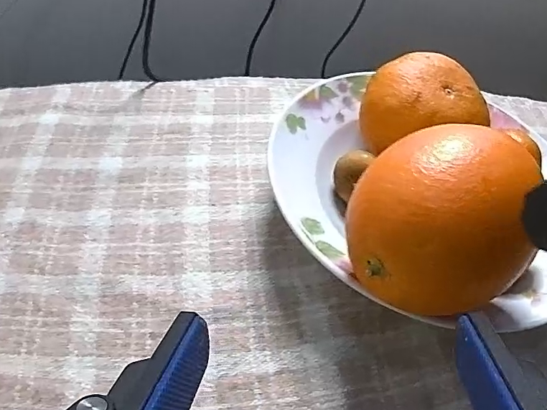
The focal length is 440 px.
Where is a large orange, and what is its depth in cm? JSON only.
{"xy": [438, 240], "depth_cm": 12.0}
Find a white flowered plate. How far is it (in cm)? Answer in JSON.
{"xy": [318, 126], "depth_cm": 23.1}
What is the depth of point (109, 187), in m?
0.204
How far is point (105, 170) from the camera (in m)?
0.210
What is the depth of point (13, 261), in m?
0.162
